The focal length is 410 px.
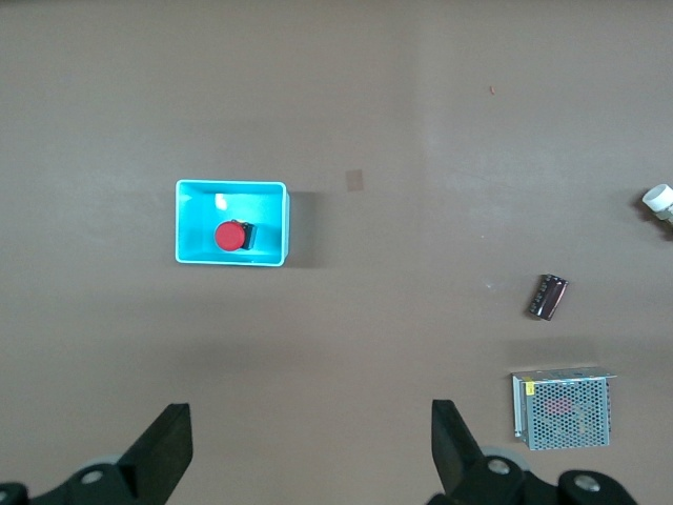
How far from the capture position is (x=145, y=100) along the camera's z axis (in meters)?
0.589

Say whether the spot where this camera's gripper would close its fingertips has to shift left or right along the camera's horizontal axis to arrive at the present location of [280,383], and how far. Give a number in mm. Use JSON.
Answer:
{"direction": "left", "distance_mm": 78}

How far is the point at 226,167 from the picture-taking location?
0.591 m

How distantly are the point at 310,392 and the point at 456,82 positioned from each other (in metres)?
0.494

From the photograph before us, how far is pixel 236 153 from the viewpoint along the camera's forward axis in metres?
0.589

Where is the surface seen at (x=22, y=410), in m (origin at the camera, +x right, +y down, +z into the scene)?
(-0.492, 0.238, 0.627)

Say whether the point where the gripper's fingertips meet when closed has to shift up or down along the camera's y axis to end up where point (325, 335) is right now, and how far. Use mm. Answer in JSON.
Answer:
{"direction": "down", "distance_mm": 52}

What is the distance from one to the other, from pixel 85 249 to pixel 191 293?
17.4cm

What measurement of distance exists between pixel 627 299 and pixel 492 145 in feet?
0.959

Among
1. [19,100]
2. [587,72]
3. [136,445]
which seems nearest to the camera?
[136,445]

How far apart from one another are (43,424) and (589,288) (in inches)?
33.30

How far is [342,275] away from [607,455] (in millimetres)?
470

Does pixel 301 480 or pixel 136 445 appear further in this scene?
pixel 301 480

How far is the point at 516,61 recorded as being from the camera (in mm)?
563

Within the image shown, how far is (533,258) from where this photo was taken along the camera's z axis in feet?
1.901

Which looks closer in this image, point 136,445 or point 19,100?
point 136,445

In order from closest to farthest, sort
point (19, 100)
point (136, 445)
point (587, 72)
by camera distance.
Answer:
point (136, 445) → point (587, 72) → point (19, 100)

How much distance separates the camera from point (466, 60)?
1.858 ft

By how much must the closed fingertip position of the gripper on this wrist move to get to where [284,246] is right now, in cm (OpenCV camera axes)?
(-6.1, -7.6, 36.2)

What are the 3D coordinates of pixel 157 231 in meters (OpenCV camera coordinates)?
(-0.270, -0.037, 0.601)

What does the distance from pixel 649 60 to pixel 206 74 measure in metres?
0.617

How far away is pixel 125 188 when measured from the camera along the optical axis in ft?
1.965

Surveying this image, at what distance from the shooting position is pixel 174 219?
599mm

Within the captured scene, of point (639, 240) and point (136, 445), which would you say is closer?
point (136, 445)

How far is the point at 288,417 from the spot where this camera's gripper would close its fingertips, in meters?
0.484

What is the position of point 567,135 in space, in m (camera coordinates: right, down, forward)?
(0.319, -0.171, 0.567)

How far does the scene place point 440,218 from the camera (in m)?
0.582
